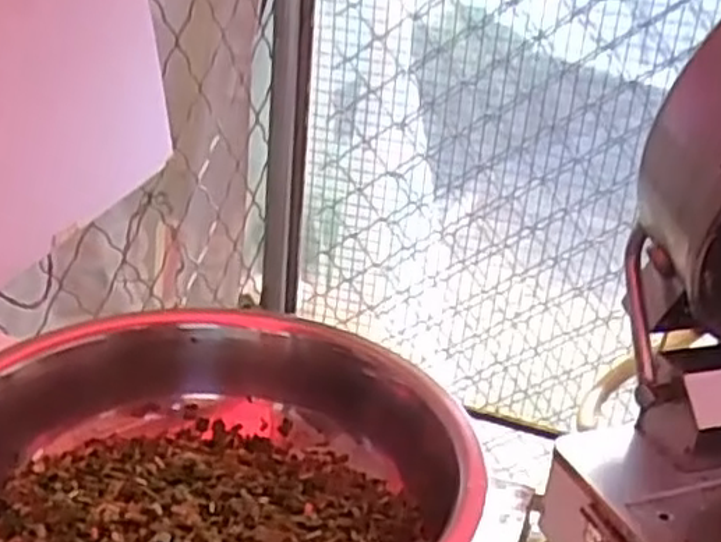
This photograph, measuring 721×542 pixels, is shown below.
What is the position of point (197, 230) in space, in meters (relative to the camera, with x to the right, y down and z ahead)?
(-0.316, -0.077, 1.758)

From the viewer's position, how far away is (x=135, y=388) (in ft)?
2.64

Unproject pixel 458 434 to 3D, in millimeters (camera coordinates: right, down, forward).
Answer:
(70, 117, 634)

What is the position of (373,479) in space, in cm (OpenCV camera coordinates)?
(1.1, 18.0, 76.2)

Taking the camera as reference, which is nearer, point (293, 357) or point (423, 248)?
point (293, 357)

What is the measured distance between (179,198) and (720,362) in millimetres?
965

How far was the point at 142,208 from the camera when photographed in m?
1.57

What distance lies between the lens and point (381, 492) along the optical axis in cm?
73.8

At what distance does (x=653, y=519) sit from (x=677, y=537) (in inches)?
1.48

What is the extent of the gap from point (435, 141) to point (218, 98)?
0.43 m

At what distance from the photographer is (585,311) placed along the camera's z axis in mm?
1799

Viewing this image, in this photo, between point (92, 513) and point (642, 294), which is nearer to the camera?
point (92, 513)

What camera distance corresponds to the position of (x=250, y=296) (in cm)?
201.4

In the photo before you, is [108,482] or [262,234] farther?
[262,234]

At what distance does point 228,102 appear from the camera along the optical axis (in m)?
1.72

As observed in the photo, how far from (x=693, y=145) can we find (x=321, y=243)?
1077 millimetres

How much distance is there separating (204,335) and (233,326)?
2.7 centimetres

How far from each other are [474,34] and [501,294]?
0.53 m

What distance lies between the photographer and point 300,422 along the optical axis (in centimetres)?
81.1

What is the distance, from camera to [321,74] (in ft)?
6.00

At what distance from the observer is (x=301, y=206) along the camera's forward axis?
1.96m

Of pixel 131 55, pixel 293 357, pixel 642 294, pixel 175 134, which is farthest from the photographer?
pixel 175 134

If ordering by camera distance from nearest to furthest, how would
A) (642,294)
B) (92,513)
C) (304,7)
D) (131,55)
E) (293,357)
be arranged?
(92,513), (293,357), (642,294), (131,55), (304,7)
